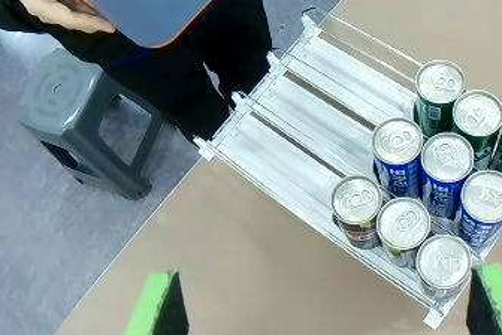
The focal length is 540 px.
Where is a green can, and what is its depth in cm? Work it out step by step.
Location: (439, 80)
Endpoints: (417, 98), (456, 98)
Span in the image = 456 − 417 = 39 px
True span ≈ 4.0 cm
Depth = focal length × true span ÷ span in the image = 540 × 4.0 ÷ 39 = 55.4 cm
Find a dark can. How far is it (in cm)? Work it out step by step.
Location: (447, 151)
Endpoints: (423, 176), (468, 176)
Span in the image = 468 − 423 = 45 px
True span ≈ 4.3 cm
Depth = focal length × true span ÷ span in the image = 540 × 4.3 ÷ 45 = 51.6 cm
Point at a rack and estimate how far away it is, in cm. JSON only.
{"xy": [293, 136], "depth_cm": 69.9}
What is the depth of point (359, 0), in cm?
78.4
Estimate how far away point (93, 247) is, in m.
1.63
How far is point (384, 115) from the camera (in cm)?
69.0
